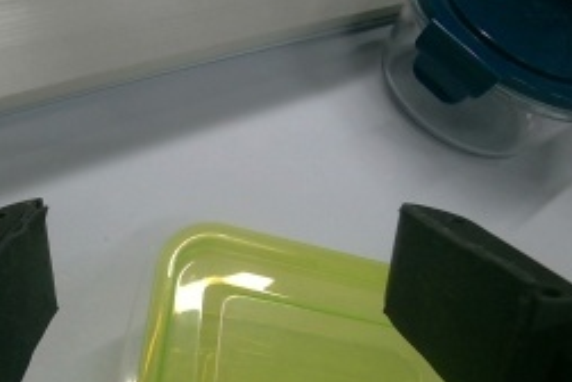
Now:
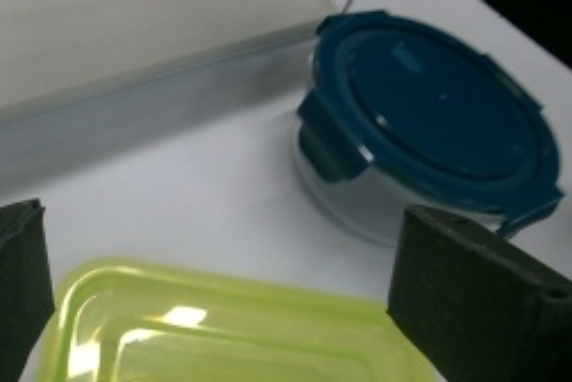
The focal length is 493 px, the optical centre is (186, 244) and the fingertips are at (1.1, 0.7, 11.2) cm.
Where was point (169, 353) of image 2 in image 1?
[261, 324]
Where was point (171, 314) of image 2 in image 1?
[262, 283]
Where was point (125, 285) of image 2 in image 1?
[220, 251]
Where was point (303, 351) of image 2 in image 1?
[385, 327]
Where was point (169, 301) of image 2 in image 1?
[260, 269]
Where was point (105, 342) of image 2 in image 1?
[204, 310]
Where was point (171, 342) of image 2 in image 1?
[263, 312]
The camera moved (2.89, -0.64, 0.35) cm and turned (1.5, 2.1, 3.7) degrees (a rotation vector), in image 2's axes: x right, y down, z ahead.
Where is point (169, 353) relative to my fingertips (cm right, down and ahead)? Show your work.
Match in image 1: (261, 324)
Lens distortion: small
Without the rotation = (261, 324) rotated by (-1.5, -2.1, -3.7) degrees = (248, 332)
Parallax in x = 248 − 169 = 79 px
Pixels from centre = 248 − 186 = 62 px
Depth = (focal length × move right − pixels from centre × move ahead) ÷ parallax = (493 × 2.89 − 62 × 0.35) ÷ 79 = (1424.77 − 21.7) ÷ 79 = 1403.07 ÷ 79 = 17.8 cm
Right of the camera = (x − centre x) × depth ÷ focal length = (169 − 186) × 17.8 ÷ 493 = -0.6 cm
Down from the camera = (y − centre y) × depth ÷ focal length = (353 − 244) × 17.8 ÷ 493 = 3.9 cm
From the fingertips = (right, down, depth) − fingertips = (-0.6, 3.9, 17.8) − (1.1, 0.7, 11.2) = (-1.7, 3.2, 6.6) cm
Between the fingers? no
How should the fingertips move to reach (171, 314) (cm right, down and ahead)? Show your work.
Match in image 1: (262, 283)
Lens distortion: small
Without the rotation = (262, 283) rotated by (-1.5, -2.1, -3.7) degrees = (247, 291)
Parallax in x = 247 − 171 = 76 px
Pixels from centre = 247 − 186 = 61 px
Depth = (focal length × move right − pixels from centre × move ahead) ÷ parallax = (493 × 2.89 − 61 × 0.35) ÷ 76 = (1424.77 − 21.35) ÷ 76 = 1403.42 ÷ 76 = 18.5 cm
Right of the camera = (x − centre x) × depth ÷ focal length = (171 − 186) × 18.5 ÷ 493 = -0.6 cm
Down from the camera = (y − centre y) × depth ÷ focal length = (314 − 244) × 18.5 ÷ 493 = 2.6 cm
From the fingertips = (right, down, depth) − fingertips = (-0.6, 2.6, 18.5) − (1.1, 0.7, 11.2) = (-1.7, 1.9, 7.3) cm
Between the fingers? no
